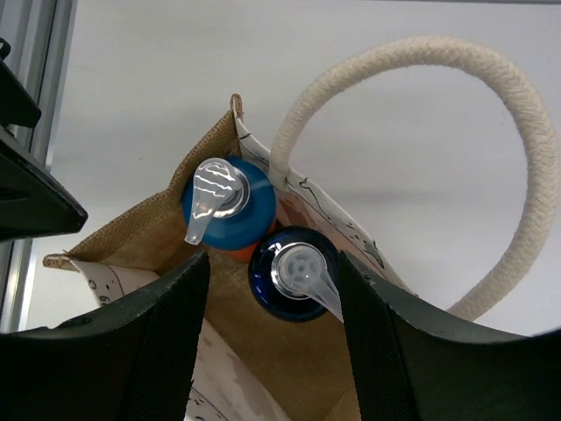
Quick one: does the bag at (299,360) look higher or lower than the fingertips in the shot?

lower

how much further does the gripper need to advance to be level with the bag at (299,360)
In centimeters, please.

about 1.6 centimeters

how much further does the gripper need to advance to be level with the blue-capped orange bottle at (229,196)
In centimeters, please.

about 2.7 centimeters

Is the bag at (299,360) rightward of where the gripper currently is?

yes

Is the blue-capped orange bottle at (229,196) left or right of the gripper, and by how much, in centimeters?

left 2.0 centimeters

